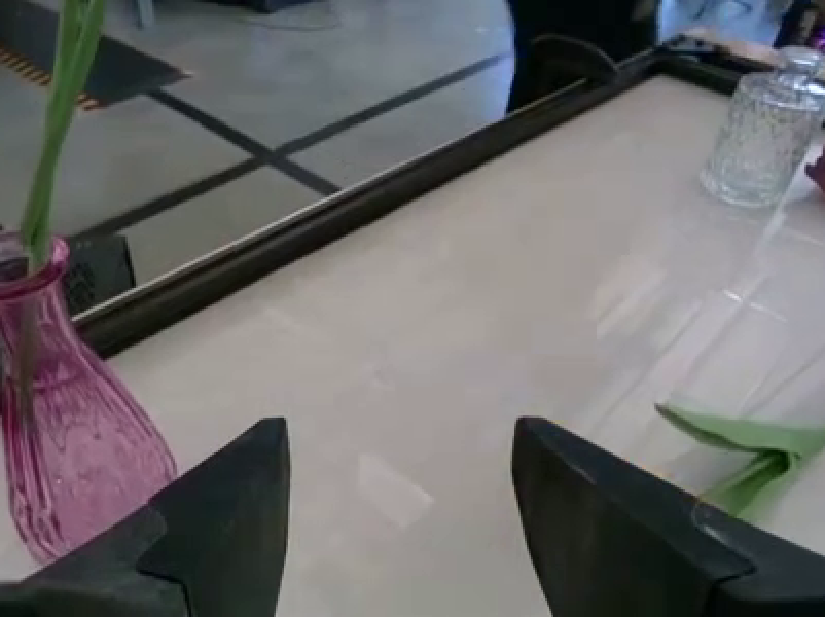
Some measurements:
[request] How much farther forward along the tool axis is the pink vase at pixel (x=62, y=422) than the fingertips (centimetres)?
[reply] 12 centimetres or so.
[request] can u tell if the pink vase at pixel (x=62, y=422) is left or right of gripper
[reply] My answer: left.
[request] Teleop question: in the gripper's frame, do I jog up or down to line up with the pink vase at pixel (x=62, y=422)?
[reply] Move down.
